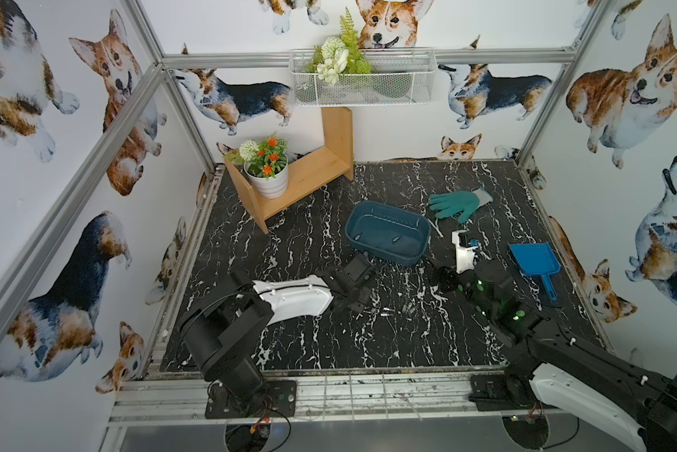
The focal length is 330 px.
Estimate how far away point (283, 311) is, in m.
0.520
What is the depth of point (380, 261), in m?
0.980
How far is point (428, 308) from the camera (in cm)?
89.1
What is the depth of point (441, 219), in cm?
107.2
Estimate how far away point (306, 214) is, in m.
1.098
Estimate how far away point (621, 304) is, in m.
0.836
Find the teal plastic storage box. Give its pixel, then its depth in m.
(389, 233), 1.053 m
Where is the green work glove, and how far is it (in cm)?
(445, 205), 109.8 cm
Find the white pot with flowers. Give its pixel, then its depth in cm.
(266, 164), 94.1 cm
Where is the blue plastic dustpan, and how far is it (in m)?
(534, 259), 0.978 m
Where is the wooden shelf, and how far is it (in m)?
(309, 173), 1.138 m
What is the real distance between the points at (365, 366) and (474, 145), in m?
0.855
